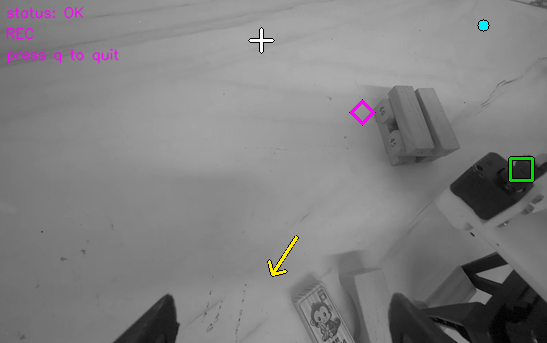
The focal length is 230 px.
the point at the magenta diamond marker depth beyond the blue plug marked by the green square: 15.8 cm
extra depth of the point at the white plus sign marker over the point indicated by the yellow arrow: 9.5 cm
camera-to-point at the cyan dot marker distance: 42.2 cm
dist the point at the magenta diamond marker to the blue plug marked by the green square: 17.7 cm
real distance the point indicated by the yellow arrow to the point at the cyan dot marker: 56.3 cm
